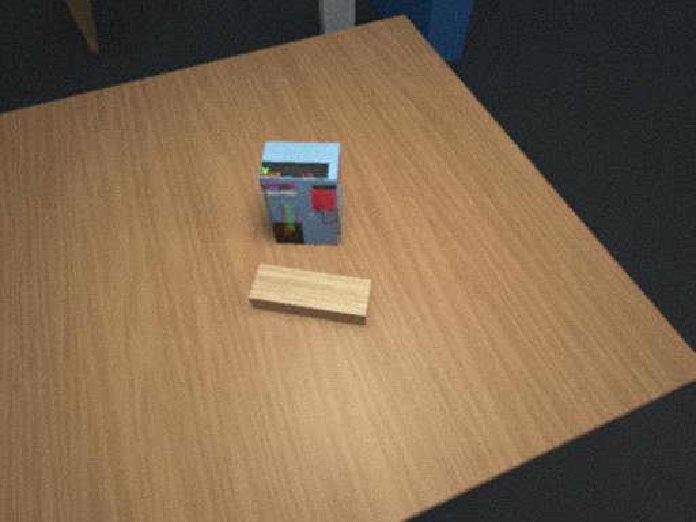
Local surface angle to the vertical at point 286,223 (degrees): 0 degrees
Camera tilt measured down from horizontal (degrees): 58 degrees
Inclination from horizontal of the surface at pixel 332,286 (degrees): 0 degrees
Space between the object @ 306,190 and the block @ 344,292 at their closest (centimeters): 4.9 centimeters
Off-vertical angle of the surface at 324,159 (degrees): 90 degrees
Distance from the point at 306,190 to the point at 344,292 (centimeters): 12.1 centimeters
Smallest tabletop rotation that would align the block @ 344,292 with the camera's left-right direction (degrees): 10 degrees
